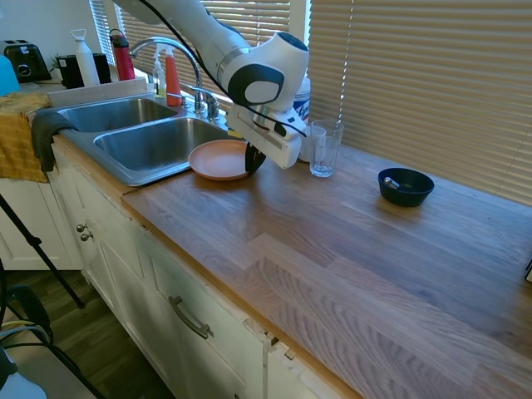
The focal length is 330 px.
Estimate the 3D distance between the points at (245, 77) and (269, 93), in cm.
5.9
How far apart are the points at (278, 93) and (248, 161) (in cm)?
23.5
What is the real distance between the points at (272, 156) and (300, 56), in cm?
22.3
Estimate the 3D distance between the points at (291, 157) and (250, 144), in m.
0.125
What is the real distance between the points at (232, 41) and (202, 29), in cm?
5.6
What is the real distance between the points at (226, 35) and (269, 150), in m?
0.248
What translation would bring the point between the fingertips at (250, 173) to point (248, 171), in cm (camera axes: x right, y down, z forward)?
-0.6, -0.3, -1.3
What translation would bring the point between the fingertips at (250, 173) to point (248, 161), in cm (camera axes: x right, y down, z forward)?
-0.5, -2.6, -3.0
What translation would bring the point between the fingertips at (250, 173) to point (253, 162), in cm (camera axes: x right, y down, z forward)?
0.8, -2.3, -4.1
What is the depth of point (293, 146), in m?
0.692
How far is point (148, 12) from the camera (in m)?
0.410
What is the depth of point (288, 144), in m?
0.685
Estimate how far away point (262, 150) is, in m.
0.752
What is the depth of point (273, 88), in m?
0.593
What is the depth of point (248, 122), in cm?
74.7
